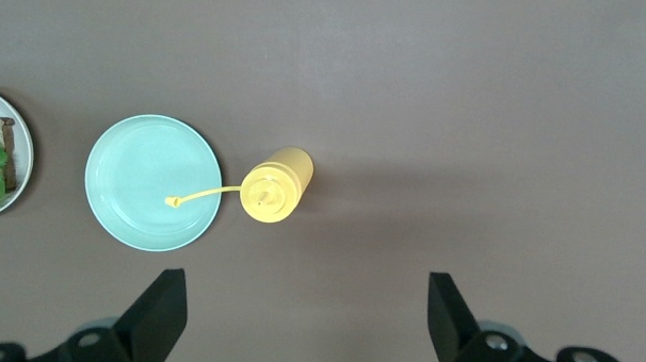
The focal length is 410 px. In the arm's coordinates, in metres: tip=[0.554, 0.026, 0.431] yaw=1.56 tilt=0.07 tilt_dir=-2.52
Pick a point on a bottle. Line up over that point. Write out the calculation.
Bottle: pixel (274, 186)
Where the gripper would land: (340, 155)
Offset right in the picture ≈ -0.064 m
Offset up in the picture ≈ -0.012 m
Picture right, in the arm's axes = (cos(yaw), sin(yaw)) = (cos(1.56), sin(1.56)) = (0.011, 1.000)
Picture up, in the arm's axes = (-sin(yaw), cos(yaw)) = (-1.000, 0.011)
Move = offset right × picture right + offset up × picture up = -0.064 × (0.011, 1.000) + (-0.012) × (-1.000, 0.011) = (0.011, -0.064) m
Target = tip + move = (0.554, 0.026) + (0.011, -0.064) = (0.565, -0.038) m
Length of the move = √(0.011² + (-0.064)²) = 0.065 m
Lined up already (within 0.02 m)? 0.065 ≥ 0.02, so no
